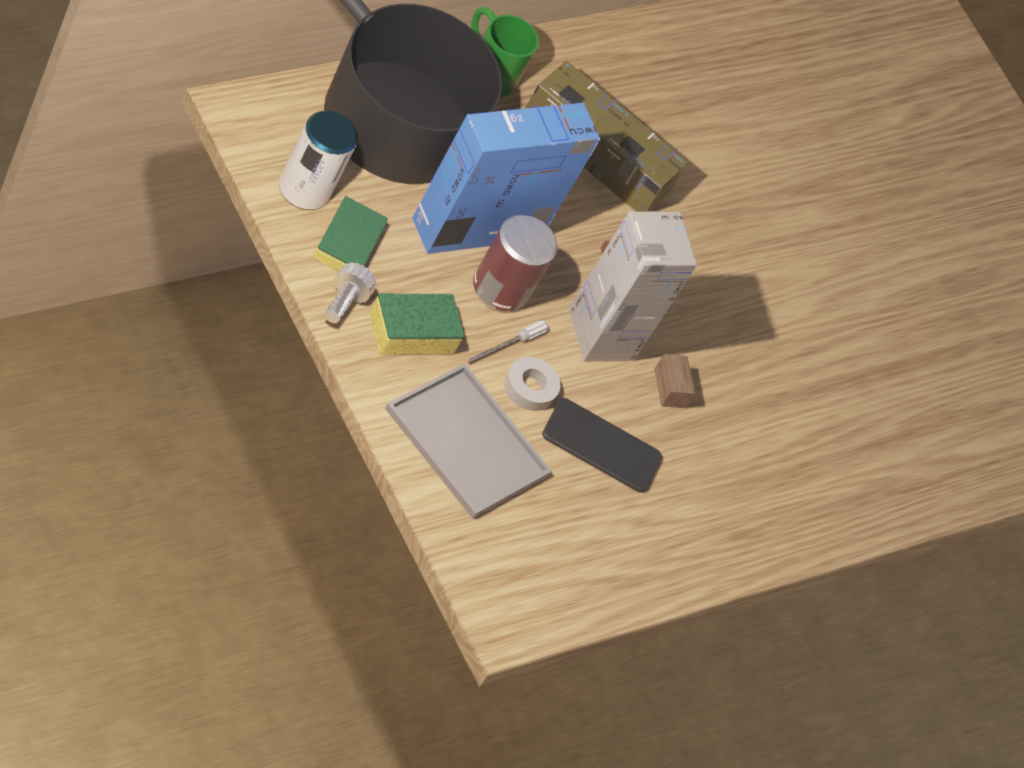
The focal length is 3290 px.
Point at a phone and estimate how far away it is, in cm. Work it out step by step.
Location: (602, 445)
Edge pixels: (550, 416), (653, 474)
Size in pixels = sqrt((653 - 550)**2 + (474 - 416)**2) = 118 px
Physical size ~ 14.3 cm
Depth = focal length * physical size / size in pixels = 3290 * 14.3 / 118 = 398.7 cm
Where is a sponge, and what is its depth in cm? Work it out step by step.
Location: (350, 235)
Edge pixels: (328, 226), (372, 249)
Size in pixels = sqrt((372 - 328)**2 + (249 - 226)**2) = 50 px
Physical size ~ 6.1 cm
Depth = focal length * physical size / size in pixels = 3290 * 6.1 / 50 = 401.4 cm
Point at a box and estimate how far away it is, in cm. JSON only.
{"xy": [504, 174], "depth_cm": 397.0}
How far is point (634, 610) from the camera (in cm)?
387.9
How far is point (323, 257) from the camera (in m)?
3.996
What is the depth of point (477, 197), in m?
3.994
